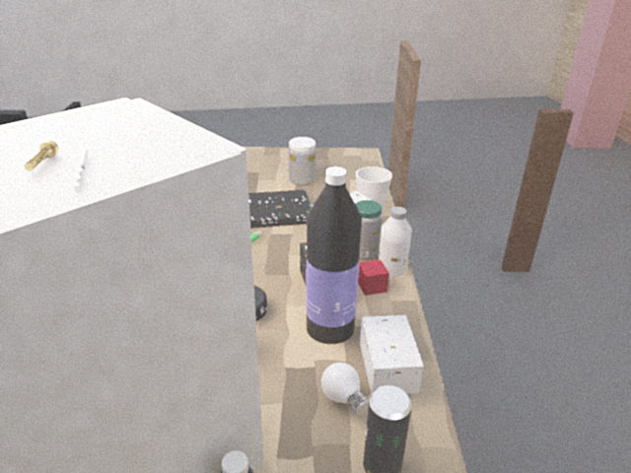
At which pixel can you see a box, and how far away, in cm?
(390,353), 84.2 cm

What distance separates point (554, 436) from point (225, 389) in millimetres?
1401

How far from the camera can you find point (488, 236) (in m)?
2.636

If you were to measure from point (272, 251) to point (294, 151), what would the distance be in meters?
0.347

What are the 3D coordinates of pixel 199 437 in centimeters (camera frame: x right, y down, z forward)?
(-13.4, 23.1, 62.2)

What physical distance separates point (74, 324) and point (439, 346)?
1.703 metres

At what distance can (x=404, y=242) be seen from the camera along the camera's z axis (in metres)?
1.073

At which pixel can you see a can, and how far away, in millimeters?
(386, 430), 660 millimeters

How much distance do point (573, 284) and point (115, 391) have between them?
222.8 cm

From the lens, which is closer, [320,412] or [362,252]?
[320,412]

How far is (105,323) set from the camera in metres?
0.466

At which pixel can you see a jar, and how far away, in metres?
(370, 228), 1.119 metres

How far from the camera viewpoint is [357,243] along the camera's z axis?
0.855 meters

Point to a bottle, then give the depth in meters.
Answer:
[395,242], 1.070 meters

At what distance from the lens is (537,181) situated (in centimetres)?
214.9

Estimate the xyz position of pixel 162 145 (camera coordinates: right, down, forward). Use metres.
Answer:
(-0.145, -0.086, 0.511)

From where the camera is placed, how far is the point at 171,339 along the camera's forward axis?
1.736ft

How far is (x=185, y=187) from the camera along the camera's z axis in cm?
46.9

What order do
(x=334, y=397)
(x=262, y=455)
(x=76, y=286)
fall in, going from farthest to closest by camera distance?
(x=334, y=397), (x=262, y=455), (x=76, y=286)

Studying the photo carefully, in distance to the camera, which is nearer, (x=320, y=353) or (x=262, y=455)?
(x=262, y=455)

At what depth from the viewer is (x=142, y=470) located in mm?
576
